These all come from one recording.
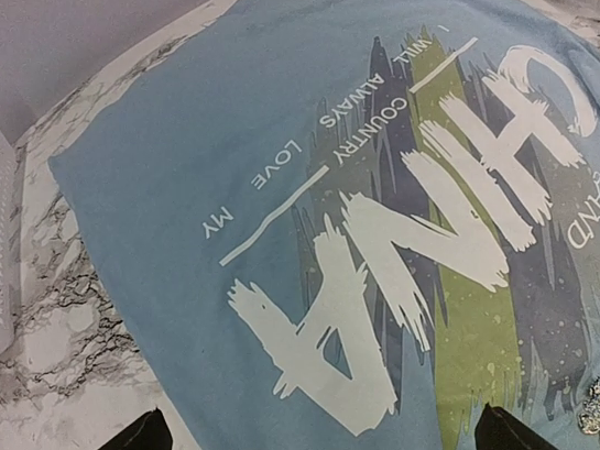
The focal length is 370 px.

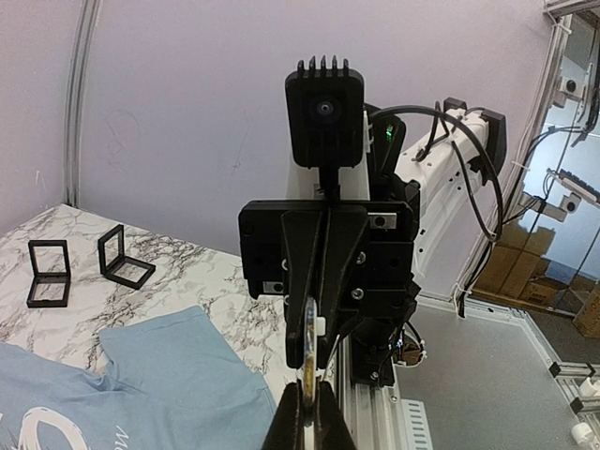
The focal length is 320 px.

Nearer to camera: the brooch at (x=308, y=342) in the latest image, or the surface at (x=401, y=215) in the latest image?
The brooch at (x=308, y=342) in the latest image.
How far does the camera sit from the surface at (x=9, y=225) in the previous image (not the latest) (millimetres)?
Approx. 330mm.
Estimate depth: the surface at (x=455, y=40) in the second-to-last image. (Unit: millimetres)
Approx. 281mm.
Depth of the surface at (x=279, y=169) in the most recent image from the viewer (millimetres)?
Approx. 633mm.
